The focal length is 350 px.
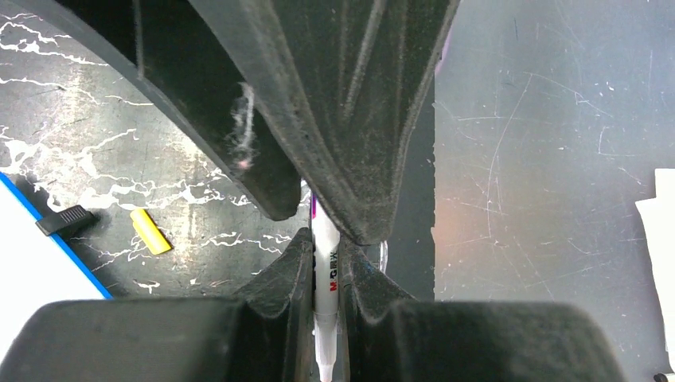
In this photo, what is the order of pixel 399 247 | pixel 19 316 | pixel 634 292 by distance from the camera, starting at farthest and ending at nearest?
pixel 634 292 → pixel 399 247 → pixel 19 316

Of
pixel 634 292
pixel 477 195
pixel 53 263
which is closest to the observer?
pixel 53 263

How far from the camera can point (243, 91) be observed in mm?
96

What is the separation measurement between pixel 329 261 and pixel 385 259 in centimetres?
21.8

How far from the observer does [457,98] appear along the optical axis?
1.203 ft

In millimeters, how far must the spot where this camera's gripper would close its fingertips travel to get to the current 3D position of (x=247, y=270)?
175

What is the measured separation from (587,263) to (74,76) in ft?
1.782

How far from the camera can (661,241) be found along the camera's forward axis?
39.9 centimetres

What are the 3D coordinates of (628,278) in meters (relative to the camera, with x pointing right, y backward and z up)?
(0.341, -0.389, -0.096)

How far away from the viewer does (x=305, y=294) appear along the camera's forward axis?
0.256 feet

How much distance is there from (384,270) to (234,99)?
259 millimetres

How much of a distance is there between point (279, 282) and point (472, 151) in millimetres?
329

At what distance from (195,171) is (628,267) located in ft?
1.582

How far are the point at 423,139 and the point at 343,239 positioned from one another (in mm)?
256

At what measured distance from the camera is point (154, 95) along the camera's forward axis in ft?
0.301

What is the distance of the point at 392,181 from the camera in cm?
8.9

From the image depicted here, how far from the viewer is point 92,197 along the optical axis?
0.282m

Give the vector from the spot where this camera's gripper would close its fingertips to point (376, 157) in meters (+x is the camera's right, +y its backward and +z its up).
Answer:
(0.013, 0.066, 0.027)

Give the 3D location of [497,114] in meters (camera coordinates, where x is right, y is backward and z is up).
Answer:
(0.183, -0.376, 0.087)

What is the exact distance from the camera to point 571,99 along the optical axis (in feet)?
1.315

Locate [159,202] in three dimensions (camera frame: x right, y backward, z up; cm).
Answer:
(-14.7, -29.3, -0.7)

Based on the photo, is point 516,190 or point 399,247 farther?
point 516,190

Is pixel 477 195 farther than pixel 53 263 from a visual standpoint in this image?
Yes

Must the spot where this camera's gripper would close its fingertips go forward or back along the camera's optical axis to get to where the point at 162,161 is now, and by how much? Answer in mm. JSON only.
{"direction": "forward", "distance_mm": 148}

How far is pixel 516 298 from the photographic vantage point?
1.164 feet

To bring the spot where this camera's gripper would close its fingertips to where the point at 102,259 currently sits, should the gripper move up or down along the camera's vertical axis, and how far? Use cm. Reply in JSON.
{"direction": "down", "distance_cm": 3.5}

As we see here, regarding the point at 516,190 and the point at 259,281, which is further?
the point at 516,190
